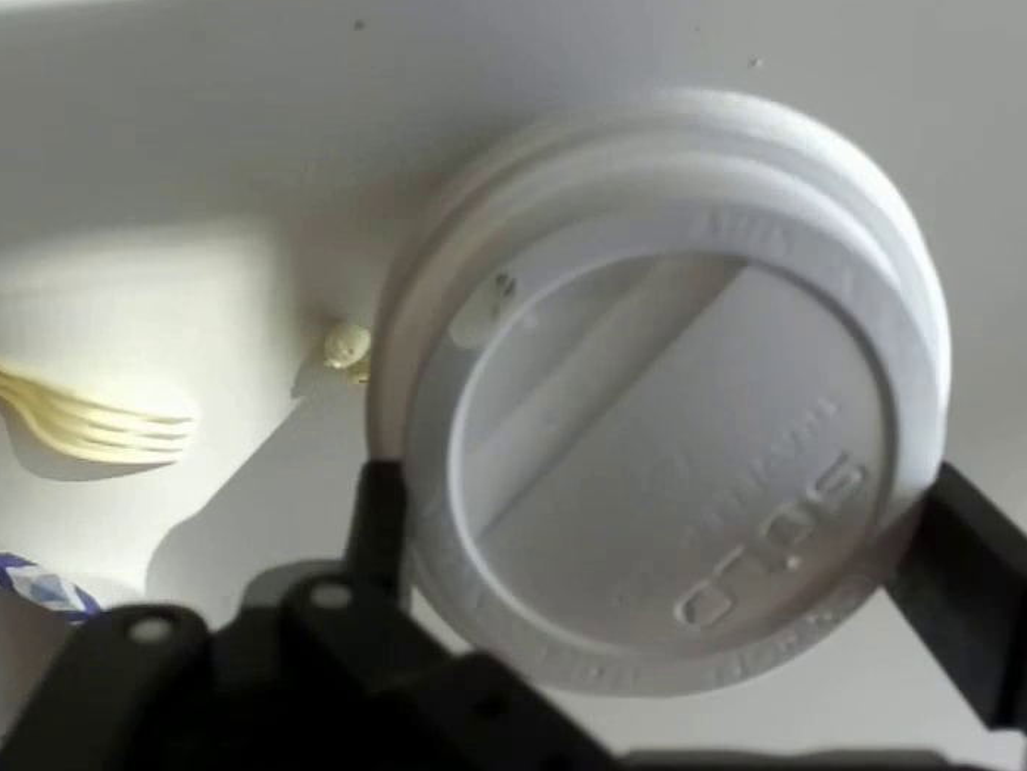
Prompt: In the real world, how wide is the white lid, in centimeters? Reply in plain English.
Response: A grasp on the white lid requires a jaw opening of about 8.1 centimetres.

